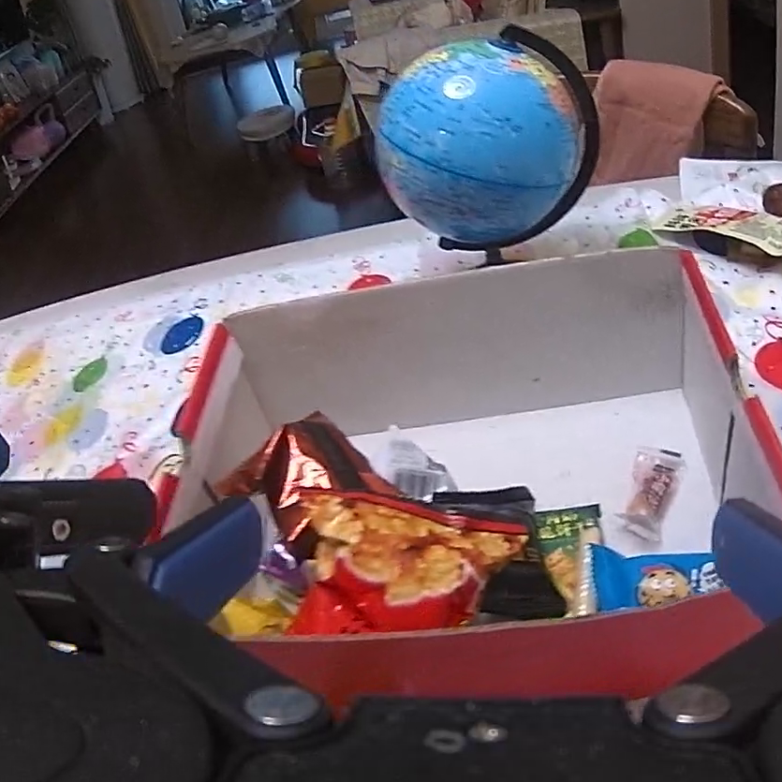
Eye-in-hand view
[request] Was the camera aimed too far right to have the green pack seen at (566, 546) centred?
[reply] No
[request] Is it untrue that the blue globe is not left of the small candy seen at (650, 480)?
[reply] Yes
[request] With pixel x increasing to the right, is the image centre's x minus the blue cookie pack seen at (655, 579)'s x-coordinate negative or positive?
[reply] Negative
[request] Ranked by vertical place in the image, with rank 1 nearest the top edge, which of the blue globe or the green pack seen at (566, 546) has the higher-numbered rank?
[reply] The green pack
[request] Would pushing the blue globe away from the small candy seen at (650, 480) send it rightward in this image?
[reply] No
